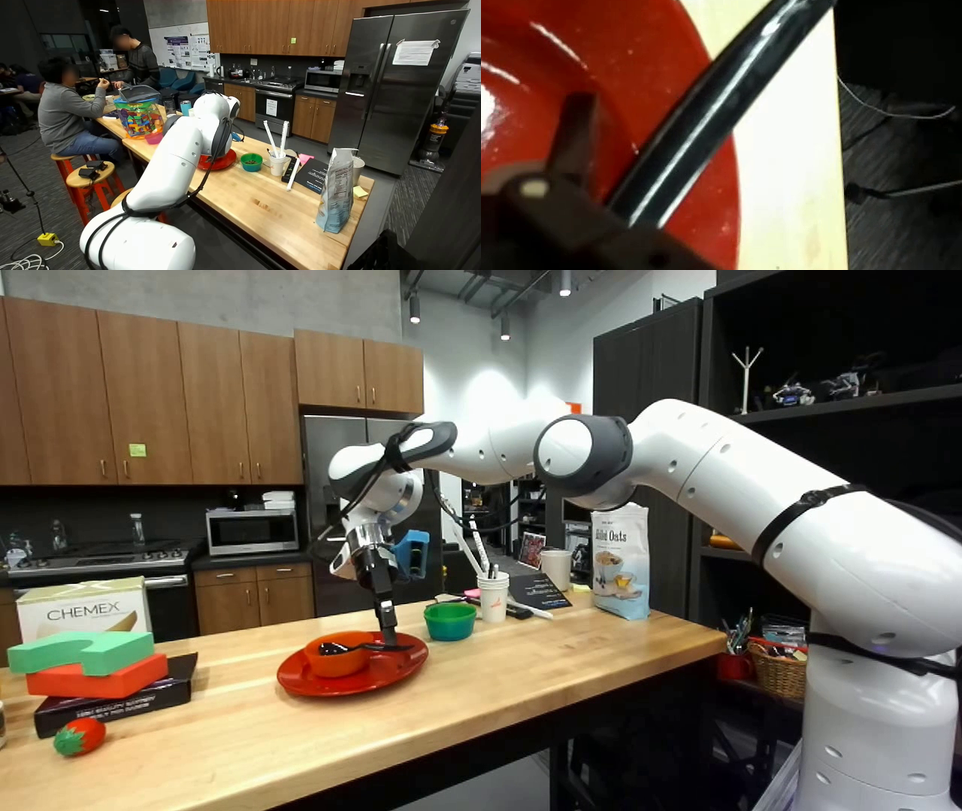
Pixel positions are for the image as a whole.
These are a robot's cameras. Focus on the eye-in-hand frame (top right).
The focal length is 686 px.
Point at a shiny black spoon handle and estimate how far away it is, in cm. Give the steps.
Position in the image: (721, 110)
Edge pixels: (699, 78), (745, 113)
Span in pixels = √((745 − 699)² + (113 − 78)²) = 58 px
Actual span ≈ 1.4 cm
Distance from the camera = focal length × actual span ÷ span in pixels = 686 × 1.4 ÷ 58 = 16.6 cm
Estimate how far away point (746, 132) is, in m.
0.28
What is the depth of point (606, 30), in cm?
19.7
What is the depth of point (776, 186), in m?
0.30
